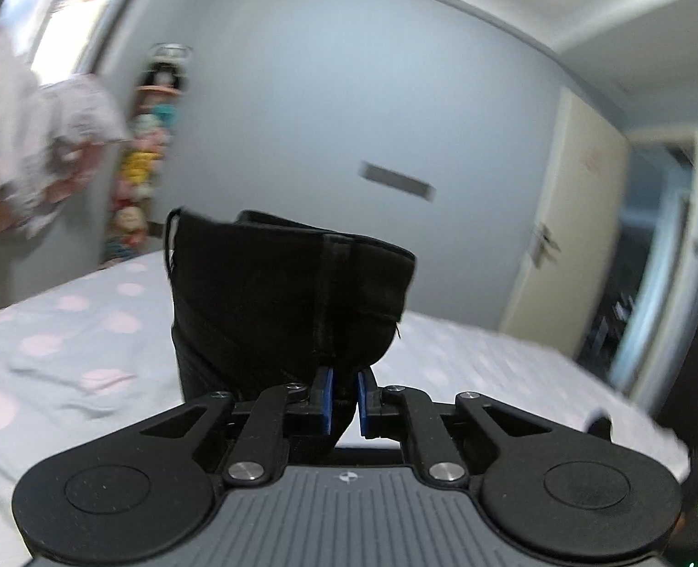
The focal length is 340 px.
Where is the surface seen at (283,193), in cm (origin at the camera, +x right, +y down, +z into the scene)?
(-36.6, -50.2, 183.7)

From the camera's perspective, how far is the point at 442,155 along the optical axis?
6.066 feet

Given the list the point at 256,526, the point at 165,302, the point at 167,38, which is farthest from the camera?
the point at 167,38

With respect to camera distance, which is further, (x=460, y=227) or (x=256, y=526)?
(x=460, y=227)

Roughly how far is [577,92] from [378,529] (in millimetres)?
2737

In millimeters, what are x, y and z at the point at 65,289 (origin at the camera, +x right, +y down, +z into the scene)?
(-601, 8, 538)

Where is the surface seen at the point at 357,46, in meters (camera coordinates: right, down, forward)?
(0.052, -1.404, 1.671)

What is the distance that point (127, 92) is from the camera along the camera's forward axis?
1.35m

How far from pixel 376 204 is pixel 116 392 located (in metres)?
1.71

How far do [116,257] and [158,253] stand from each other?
91.6 centimetres

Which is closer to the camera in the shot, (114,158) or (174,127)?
(114,158)

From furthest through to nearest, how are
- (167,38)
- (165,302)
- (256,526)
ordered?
1. (167,38)
2. (165,302)
3. (256,526)

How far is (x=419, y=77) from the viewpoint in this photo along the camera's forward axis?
1735 mm

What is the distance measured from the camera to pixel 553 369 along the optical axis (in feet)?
3.43

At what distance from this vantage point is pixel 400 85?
174.5cm

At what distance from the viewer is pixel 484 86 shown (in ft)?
5.73

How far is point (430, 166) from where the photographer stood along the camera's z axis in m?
1.86

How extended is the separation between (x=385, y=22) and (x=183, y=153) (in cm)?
146.5

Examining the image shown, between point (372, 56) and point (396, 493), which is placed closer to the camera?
point (396, 493)

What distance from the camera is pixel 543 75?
67.54 inches

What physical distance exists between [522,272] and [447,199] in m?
0.67

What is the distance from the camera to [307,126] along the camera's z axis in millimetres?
1765

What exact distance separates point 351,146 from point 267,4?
1.13m
